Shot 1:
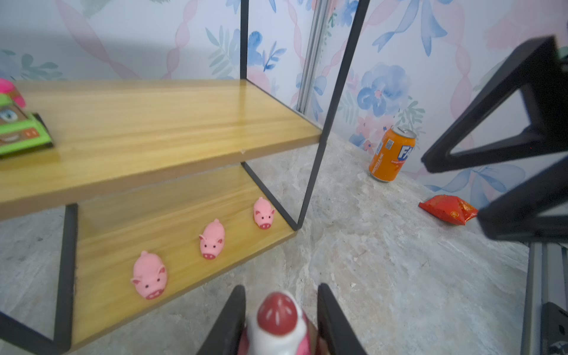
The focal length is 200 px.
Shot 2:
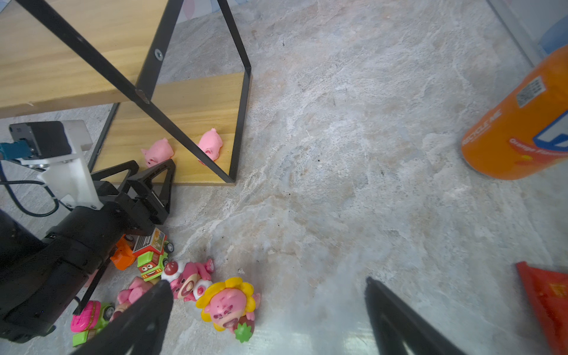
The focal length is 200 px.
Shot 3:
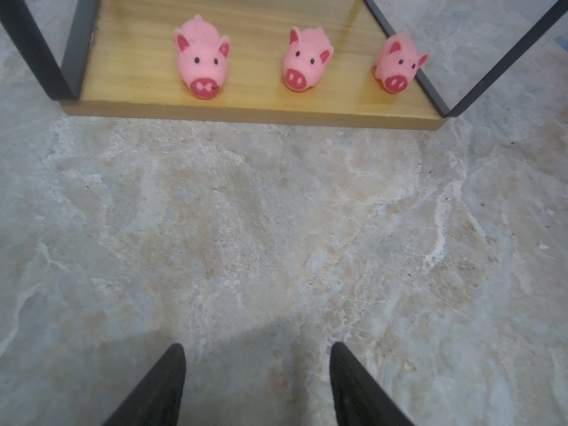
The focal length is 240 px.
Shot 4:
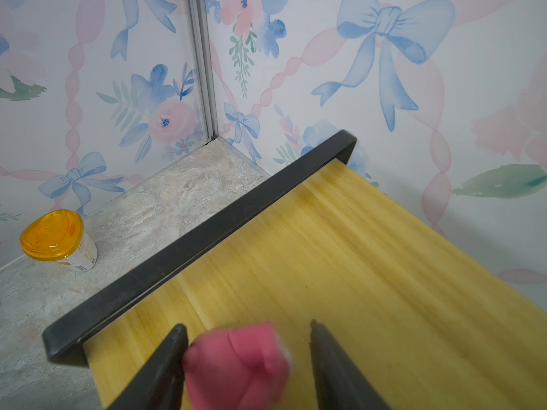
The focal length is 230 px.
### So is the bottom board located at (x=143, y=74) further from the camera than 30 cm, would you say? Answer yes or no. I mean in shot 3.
no

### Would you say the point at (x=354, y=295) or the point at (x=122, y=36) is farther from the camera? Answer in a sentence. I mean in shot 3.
The point at (x=122, y=36) is further away.

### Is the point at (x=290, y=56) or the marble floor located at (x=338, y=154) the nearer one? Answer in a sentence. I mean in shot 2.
The nearer one is the marble floor located at (x=338, y=154).

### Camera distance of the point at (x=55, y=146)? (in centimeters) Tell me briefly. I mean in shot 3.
Roughly 12.3 cm.

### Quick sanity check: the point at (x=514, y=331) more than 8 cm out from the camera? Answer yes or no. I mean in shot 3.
yes

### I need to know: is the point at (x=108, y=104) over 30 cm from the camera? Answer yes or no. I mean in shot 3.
no

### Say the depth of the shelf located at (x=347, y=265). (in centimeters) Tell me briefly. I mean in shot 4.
About 14.2 cm from the camera.

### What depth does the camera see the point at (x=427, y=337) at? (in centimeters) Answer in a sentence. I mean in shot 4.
The point at (x=427, y=337) sits about 12.5 cm away.

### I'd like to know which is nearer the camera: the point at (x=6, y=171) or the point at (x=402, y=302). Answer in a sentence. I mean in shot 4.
The nearer one is the point at (x=402, y=302).

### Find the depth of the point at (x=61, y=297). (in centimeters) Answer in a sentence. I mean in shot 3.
I'd say 9.4 cm.

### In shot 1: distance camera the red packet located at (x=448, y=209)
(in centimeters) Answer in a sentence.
I'd say 40.5 cm.

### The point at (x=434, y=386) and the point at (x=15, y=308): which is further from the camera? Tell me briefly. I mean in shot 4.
Probably the point at (x=15, y=308).

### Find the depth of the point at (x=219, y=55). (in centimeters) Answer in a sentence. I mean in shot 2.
The camera is 40.4 cm from the point at (x=219, y=55).

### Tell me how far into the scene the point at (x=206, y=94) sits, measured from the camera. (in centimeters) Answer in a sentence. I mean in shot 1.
The point at (x=206, y=94) sits about 26.2 cm away.

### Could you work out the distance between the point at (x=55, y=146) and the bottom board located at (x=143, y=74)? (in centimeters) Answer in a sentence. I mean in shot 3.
I get 6.9 cm.

